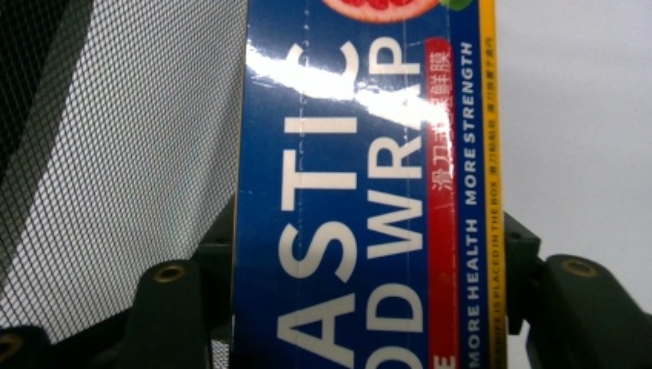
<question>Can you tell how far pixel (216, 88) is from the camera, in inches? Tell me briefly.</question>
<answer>11.0 in, roughly.</answer>
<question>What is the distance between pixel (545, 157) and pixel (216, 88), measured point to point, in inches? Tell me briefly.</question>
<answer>10.1 in or so.</answer>
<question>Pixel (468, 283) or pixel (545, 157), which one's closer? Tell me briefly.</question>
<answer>Pixel (468, 283), it seems.</answer>
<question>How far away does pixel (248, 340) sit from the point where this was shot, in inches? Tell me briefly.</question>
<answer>It's 2.7 in away.</answer>
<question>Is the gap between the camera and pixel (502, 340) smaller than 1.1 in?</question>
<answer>no</answer>
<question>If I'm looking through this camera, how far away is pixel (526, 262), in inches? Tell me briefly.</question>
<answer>About 3.0 in.</answer>
